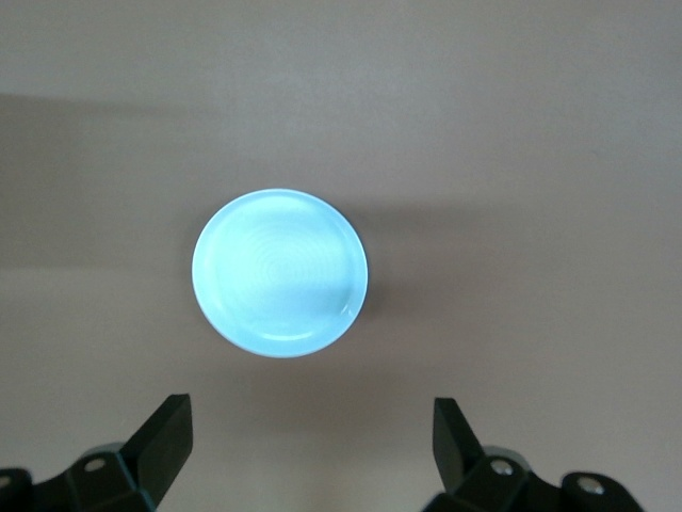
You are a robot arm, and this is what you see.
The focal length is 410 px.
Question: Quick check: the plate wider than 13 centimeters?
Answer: yes

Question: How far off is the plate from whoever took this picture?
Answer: 45 centimeters

